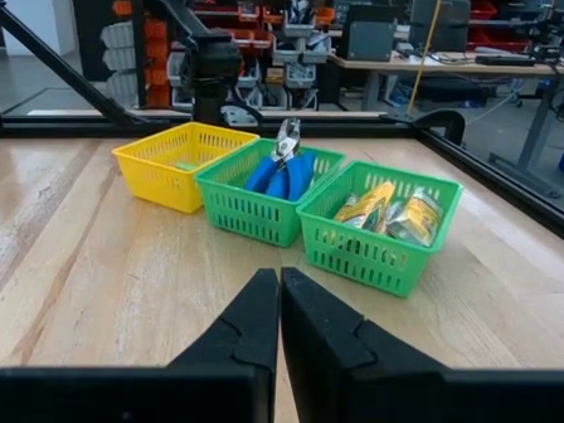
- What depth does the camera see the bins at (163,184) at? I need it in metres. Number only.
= 0.435
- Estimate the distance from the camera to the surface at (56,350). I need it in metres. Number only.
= 0.259
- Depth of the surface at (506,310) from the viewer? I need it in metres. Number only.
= 0.342
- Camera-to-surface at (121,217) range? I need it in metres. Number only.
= 0.426
